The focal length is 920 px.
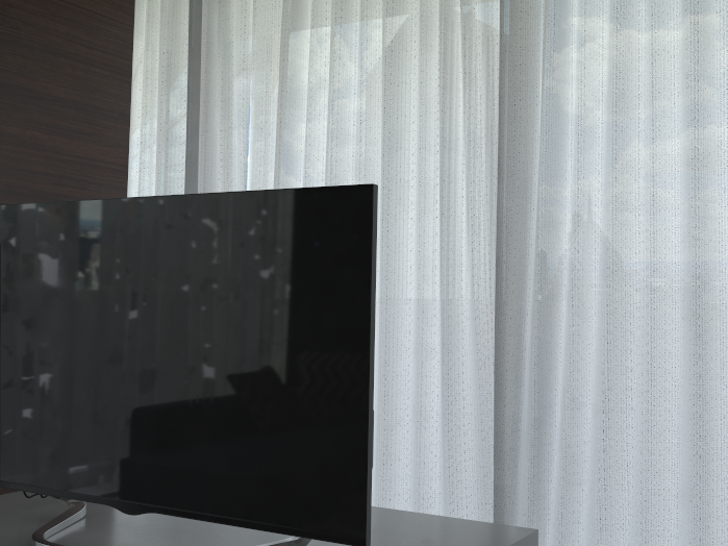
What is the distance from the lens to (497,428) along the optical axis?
10.1 feet

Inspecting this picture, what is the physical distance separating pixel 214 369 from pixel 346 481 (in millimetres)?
396

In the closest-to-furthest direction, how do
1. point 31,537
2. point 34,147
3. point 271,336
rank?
point 271,336 < point 31,537 < point 34,147

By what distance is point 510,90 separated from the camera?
3.09 metres

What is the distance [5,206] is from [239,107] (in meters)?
1.50

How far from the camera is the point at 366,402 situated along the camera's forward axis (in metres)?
1.80

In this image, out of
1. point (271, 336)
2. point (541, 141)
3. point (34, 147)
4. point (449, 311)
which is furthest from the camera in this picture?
point (449, 311)

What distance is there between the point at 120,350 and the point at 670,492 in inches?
67.2

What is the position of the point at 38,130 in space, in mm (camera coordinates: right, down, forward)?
(-959, -420, 2746)

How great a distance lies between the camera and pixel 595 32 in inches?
117

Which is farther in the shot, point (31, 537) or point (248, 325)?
point (31, 537)

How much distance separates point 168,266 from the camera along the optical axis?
2078 millimetres

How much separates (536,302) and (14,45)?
69.2 inches

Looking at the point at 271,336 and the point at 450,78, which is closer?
the point at 271,336

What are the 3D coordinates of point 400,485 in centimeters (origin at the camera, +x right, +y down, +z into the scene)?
(13, 75, 330)

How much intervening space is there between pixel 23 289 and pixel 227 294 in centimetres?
65

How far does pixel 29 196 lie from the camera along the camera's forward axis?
2725 millimetres

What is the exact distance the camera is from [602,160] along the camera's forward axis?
2960 millimetres

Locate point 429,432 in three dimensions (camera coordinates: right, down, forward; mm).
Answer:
(232, 560, 3243)

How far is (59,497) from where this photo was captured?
7.87ft

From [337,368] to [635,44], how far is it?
168cm

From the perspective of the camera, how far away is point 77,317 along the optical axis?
2.22m

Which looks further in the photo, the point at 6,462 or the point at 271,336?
the point at 6,462
